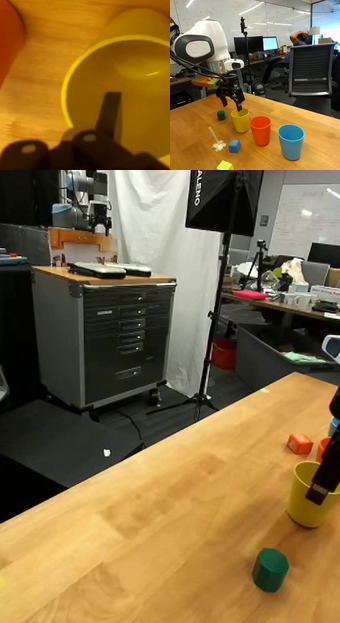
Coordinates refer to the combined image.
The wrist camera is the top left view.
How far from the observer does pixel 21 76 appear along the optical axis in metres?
0.282

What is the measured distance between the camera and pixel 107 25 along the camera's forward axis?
0.218m

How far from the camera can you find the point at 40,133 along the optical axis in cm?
30.6

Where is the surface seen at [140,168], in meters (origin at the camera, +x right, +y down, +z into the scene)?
(0.015, 0.023, 0.092)

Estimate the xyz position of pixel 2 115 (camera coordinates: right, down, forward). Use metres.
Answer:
(-0.066, 0.025, 0.304)

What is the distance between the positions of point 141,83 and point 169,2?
6.1cm

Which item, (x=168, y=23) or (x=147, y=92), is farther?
(x=147, y=92)

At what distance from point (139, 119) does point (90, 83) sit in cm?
3.9

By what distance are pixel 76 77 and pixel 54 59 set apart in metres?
0.081

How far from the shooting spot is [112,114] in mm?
135

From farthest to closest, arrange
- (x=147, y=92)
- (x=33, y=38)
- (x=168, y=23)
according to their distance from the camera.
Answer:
(x=33, y=38), (x=147, y=92), (x=168, y=23)

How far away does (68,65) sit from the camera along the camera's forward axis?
0.270 meters

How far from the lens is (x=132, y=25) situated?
183 millimetres

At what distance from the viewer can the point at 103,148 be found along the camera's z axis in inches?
4.37

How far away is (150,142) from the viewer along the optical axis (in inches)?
7.64

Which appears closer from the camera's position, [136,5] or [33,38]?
[136,5]

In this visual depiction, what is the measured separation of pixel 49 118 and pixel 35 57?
0.056 meters

